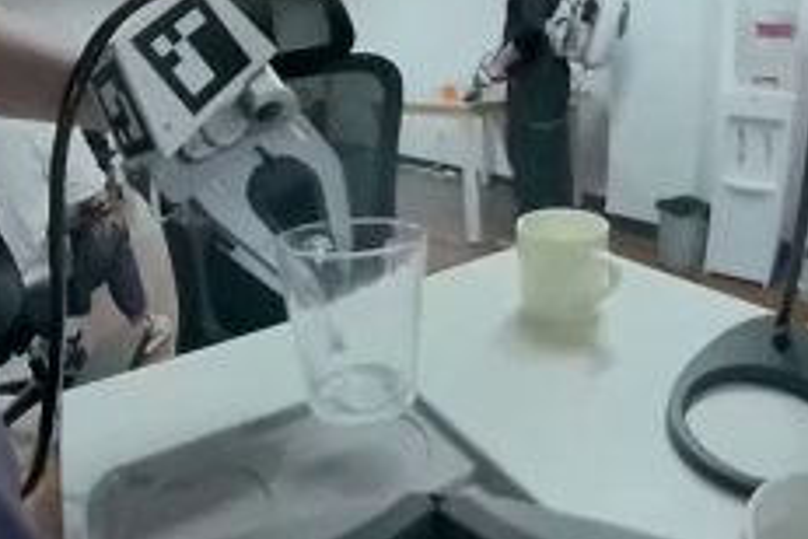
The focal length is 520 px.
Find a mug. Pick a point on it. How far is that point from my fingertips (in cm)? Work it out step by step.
Where the fingertips would meet: pixel (417, 487), depth ~ 10.7 cm
Mug: pixel (568, 274), depth ~ 46.8 cm
Forward = object depth - fingertip depth = 46.8 - 10.7 = 36.1 cm
Right of the fingertips ~ 11.4 cm
Down from the fingertips ~ -2.2 cm
Distance = sqrt(forward**2 + right**2 + down**2) = sqrt(36.1**2 + 11.4**2 + (-2.2)**2) = 37.9 cm
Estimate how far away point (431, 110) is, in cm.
280.9
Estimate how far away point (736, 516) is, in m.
0.264
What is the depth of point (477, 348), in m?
0.463
